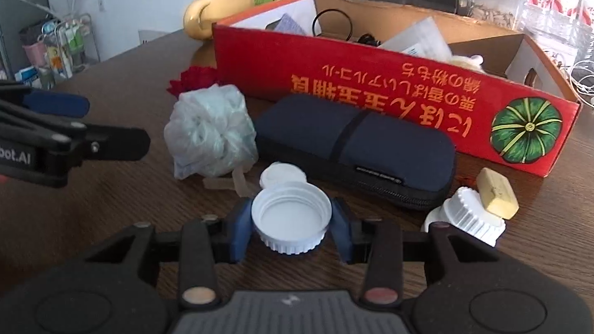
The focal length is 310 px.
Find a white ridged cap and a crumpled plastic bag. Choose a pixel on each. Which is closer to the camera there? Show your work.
White ridged cap: pixel (468, 217), depth: about 13.8 cm
Crumpled plastic bag: pixel (210, 135), depth: about 18.4 cm
Depths: 13.8 < 18.4
Closer to the camera: white ridged cap
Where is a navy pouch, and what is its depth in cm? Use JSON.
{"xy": [354, 148], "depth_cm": 18.5}
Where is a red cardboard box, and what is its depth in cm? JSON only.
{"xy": [375, 90], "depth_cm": 23.2}
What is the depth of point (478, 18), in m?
0.442
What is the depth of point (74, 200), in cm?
18.3
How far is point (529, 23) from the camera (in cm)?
43.2
